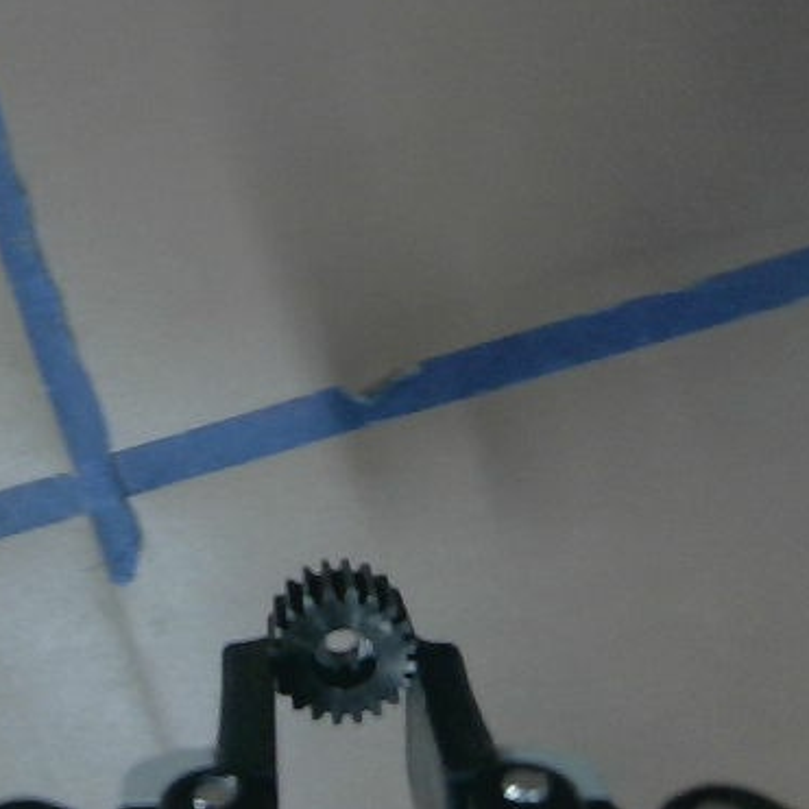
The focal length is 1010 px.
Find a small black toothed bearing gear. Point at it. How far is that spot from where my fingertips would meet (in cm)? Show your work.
Where the fingertips would meet: at (338, 707), depth ≈ 16.0 cm
Small black toothed bearing gear: at (339, 624), depth ≈ 15.5 cm
Ahead = object depth - fingertip depth = 15.5 - 16.0 = -0.5 cm
Right of the fingertips ≈ 0.0 cm
Down from the fingertips ≈ -1.4 cm
Total distance = √(ahead² + right² + down²) = √((-0.5)² + 0.0² + (-1.4)²) = 1.5 cm
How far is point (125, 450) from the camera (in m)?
0.215
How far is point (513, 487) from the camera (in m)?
0.212
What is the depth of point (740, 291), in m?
0.204
